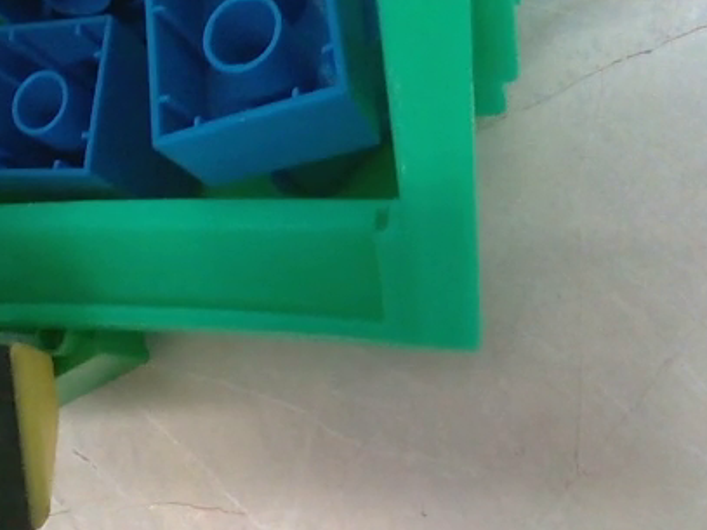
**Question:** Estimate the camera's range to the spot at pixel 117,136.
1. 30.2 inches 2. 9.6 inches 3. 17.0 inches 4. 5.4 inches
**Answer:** 4. 5.4 inches

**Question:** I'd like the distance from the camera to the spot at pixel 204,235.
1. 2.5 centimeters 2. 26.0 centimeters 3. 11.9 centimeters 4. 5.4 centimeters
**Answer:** 3. 11.9 centimeters

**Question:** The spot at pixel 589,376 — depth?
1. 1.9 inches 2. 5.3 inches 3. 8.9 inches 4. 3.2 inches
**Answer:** 2. 5.3 inches

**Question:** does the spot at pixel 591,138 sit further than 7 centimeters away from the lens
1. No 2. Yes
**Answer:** 2. Yes

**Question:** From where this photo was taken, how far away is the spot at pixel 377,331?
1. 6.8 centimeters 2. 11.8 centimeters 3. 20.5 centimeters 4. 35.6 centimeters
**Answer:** 2. 11.8 centimeters

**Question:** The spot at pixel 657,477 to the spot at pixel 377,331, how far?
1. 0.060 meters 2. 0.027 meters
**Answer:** 1. 0.060 meters

